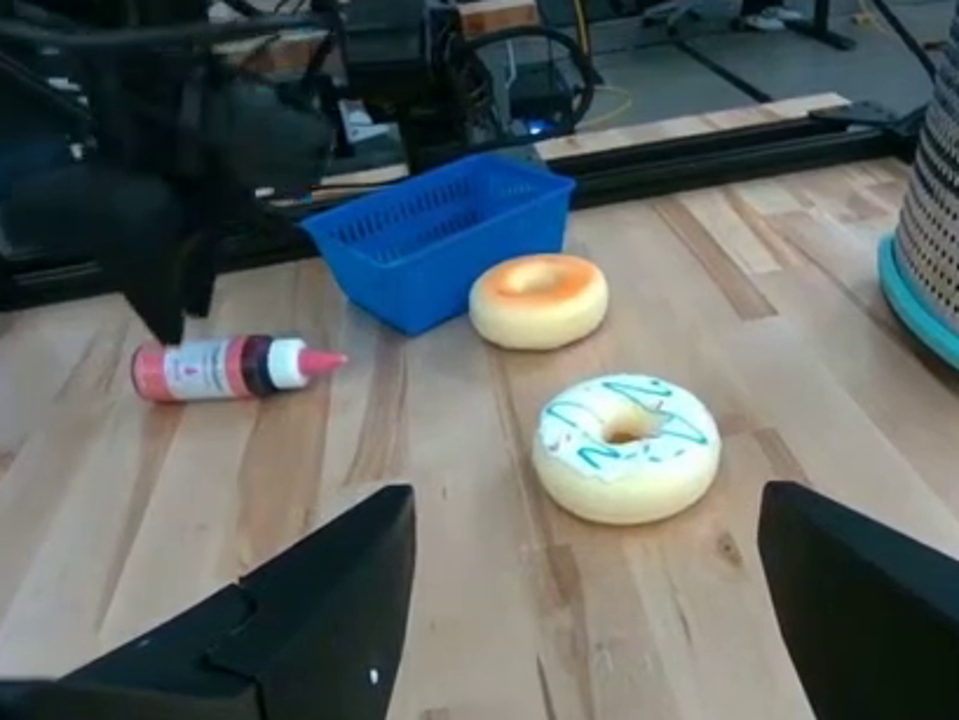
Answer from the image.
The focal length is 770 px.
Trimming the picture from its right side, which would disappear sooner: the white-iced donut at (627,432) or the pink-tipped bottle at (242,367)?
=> the white-iced donut
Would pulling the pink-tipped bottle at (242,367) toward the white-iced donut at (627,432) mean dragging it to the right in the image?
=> yes
